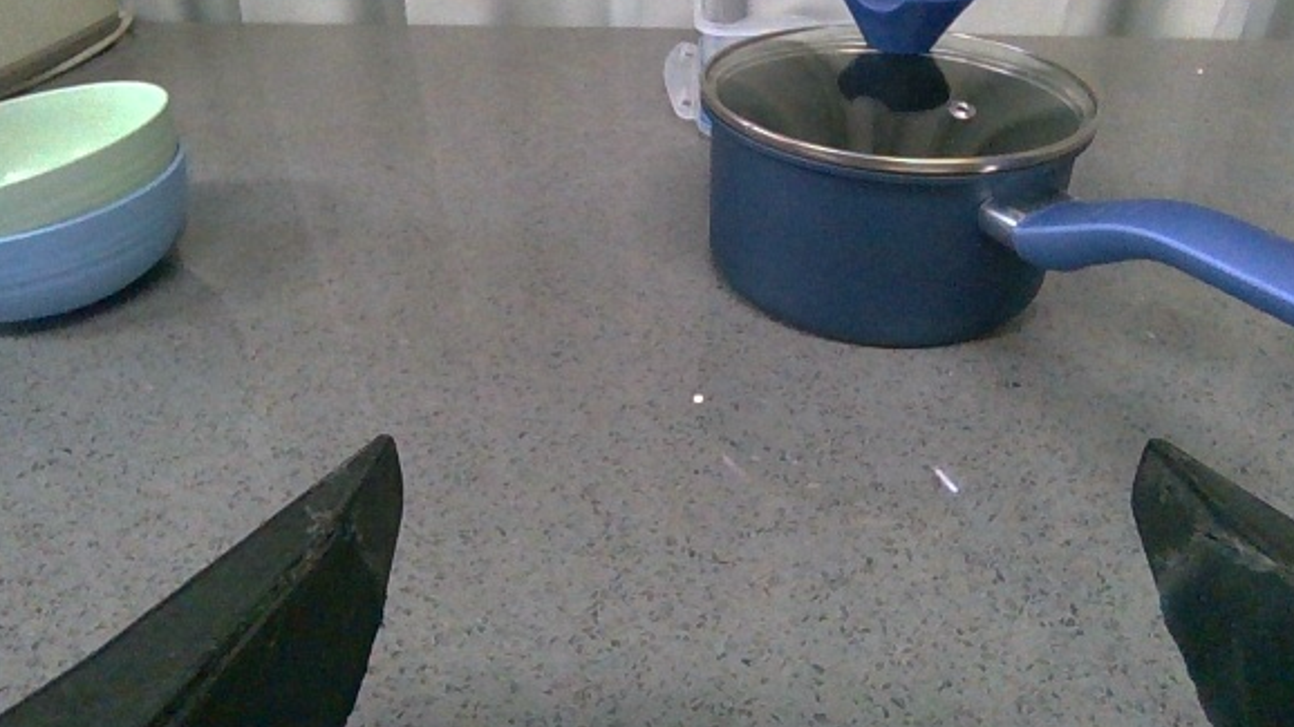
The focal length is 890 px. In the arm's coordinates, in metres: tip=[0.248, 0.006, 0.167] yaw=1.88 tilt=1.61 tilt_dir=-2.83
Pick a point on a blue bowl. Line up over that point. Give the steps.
Blue bowl: at (61, 267)
Where the gripper would land: below the picture
Gap right in the picture ≈ -0.267 m
Gap up in the picture ≈ 0.243 m
Picture right, in the arm's axes = (cos(yaw), sin(yaw)) = (cos(1.88), sin(1.88)) = (-0.304, 0.953)
Picture up, in the arm's axes = (-sin(yaw), cos(yaw)) = (-0.953, -0.304)
Move = gap right × picture right + gap up × picture up = -0.267 × (-0.304, 0.953) + 0.243 × (-0.953, -0.304) = (-0.150, -0.328) m
New position = tip + move = (0.248, 0.006) + (-0.150, -0.328) = (0.098, -0.322) m
Length of the move = √((-0.150)² + (-0.328)²) = 0.361 m
Lined up already (within 0.02 m)? 0.361 ≥ 0.02, so no
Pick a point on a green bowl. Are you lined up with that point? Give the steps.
Green bowl: at (45, 173)
Where the gripper would land: below the picture
Gap right in the picture ≈ -0.257 m
Gap up in the picture ≈ 0.241 m
Picture right, in the arm's axes = (cos(yaw), sin(yaw)) = (cos(1.88), sin(1.88)) = (-0.304, 0.953)
Picture up, in the arm's axes = (-sin(yaw), cos(yaw)) = (-0.953, -0.304)
Move = gap right × picture right + gap up × picture up = -0.257 × (-0.304, 0.953) + 0.241 × (-0.953, -0.304) = (-0.152, -0.318) m
New position = tip + move = (0.248, 0.006) + (-0.152, -0.318) = (0.096, -0.312) m
Length of the move = √((-0.152)² + (-0.318)²) = 0.352 m
Lined up (within 0.02 m)? 0.352 ≥ 0.02, so no
